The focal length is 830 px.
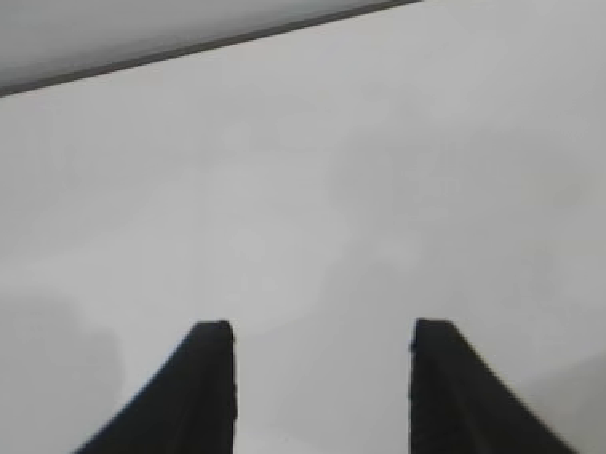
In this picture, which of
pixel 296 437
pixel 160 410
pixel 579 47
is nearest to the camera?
pixel 160 410

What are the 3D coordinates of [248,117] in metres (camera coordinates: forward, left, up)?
(0.298, 0.020, 0.040)

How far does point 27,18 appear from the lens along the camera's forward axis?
27.6cm

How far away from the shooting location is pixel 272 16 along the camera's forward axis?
326mm

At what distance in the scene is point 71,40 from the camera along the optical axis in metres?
0.294

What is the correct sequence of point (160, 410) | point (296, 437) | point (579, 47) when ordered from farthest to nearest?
point (579, 47) > point (296, 437) > point (160, 410)

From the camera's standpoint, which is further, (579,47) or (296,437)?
(579,47)

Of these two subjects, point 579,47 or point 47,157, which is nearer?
point 47,157

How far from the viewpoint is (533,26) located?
342mm

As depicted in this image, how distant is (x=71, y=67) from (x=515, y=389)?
0.198 metres

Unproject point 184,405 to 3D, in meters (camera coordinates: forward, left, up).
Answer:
(0.095, 0.013, -0.020)

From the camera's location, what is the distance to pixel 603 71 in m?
0.345

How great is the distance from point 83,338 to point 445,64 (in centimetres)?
17.2

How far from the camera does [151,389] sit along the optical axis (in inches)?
3.88

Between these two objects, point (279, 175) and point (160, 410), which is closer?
point (160, 410)

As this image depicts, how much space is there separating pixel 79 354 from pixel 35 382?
0.048 ft

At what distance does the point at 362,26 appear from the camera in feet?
1.053

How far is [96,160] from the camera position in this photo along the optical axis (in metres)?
0.280

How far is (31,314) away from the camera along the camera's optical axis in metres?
0.261

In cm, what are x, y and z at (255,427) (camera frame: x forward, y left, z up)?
(26.8, 1.5, -6.4)

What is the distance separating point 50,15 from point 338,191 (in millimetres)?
115

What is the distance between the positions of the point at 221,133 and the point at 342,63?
57mm

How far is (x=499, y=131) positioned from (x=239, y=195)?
109mm
